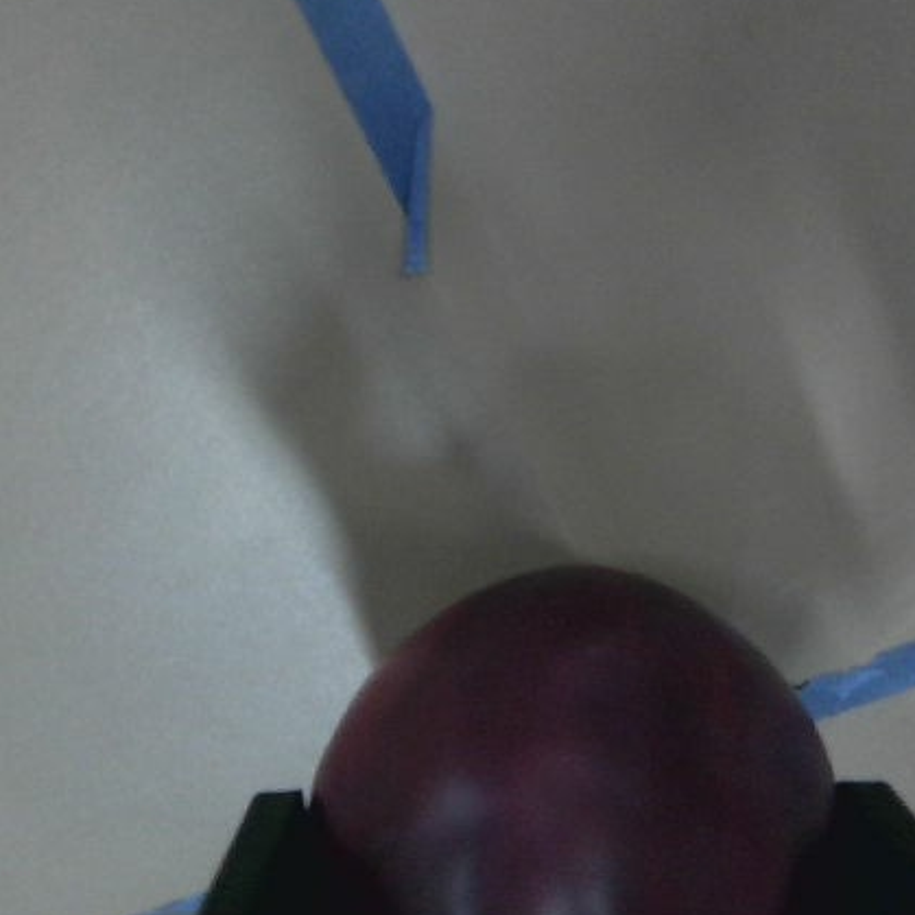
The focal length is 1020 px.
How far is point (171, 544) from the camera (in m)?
0.17
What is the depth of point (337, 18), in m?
0.13
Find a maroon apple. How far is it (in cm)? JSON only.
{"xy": [577, 785], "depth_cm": 12.7}
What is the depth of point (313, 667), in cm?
17.6
